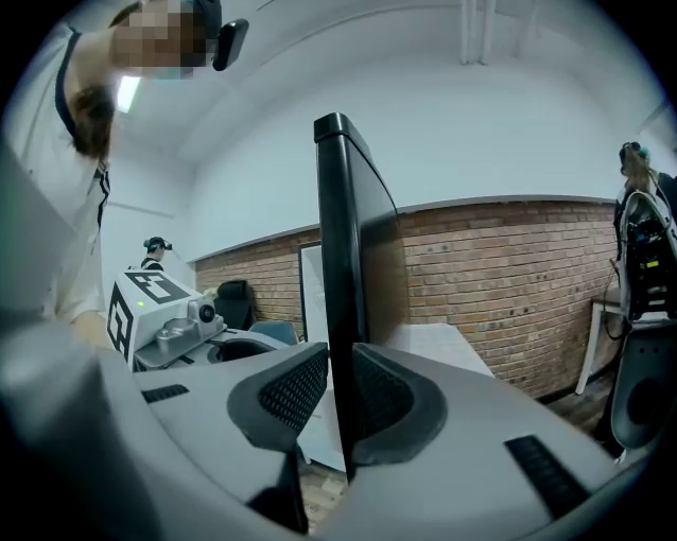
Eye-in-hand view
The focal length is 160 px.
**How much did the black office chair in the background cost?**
I can't tell from the photo how much the chair cost.

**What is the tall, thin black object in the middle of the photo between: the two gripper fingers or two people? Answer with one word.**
Fingers

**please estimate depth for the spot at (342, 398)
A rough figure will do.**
113 mm.

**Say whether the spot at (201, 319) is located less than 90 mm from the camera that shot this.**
No.

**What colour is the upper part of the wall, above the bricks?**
The upper part of the wall is white.

